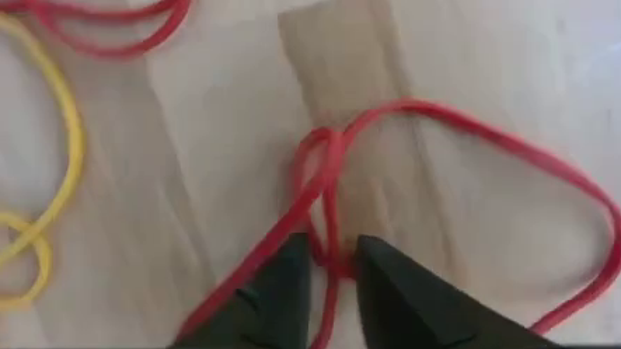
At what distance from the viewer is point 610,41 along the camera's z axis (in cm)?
8.9

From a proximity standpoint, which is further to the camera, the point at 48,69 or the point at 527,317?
the point at 527,317

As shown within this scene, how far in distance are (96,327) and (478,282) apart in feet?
0.25

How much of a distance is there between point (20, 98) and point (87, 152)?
0.55 inches

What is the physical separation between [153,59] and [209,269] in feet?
0.13

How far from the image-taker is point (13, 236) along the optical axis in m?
0.08

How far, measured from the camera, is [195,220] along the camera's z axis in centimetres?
8.2

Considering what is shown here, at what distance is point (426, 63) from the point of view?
81 millimetres

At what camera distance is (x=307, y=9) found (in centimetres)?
8.2

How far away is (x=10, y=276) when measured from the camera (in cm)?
8.1

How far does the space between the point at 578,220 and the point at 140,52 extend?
0.09m

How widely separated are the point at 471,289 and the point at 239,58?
0.07m

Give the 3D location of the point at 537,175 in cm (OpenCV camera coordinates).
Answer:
(4.5, 0.0, 9.2)

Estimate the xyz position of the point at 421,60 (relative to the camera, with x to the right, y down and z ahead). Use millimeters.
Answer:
(19, -20, 81)

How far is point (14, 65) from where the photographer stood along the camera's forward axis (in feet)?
0.25

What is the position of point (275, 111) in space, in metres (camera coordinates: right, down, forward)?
(-0.006, -0.011, 0.080)

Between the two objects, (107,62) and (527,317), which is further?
(527,317)

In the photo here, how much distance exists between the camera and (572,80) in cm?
8.9

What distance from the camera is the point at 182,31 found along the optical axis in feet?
0.25
